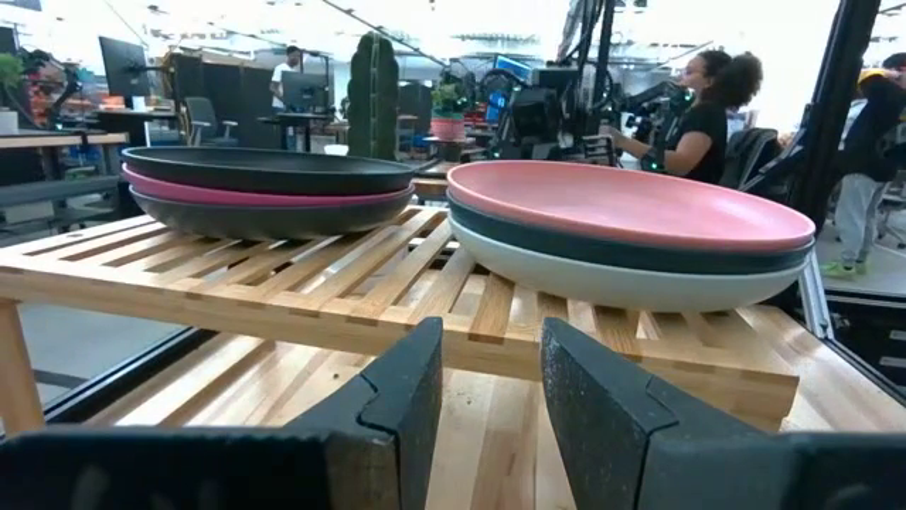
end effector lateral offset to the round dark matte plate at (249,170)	11.4 centimeters to the left
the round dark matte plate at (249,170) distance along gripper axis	13.2 centimeters
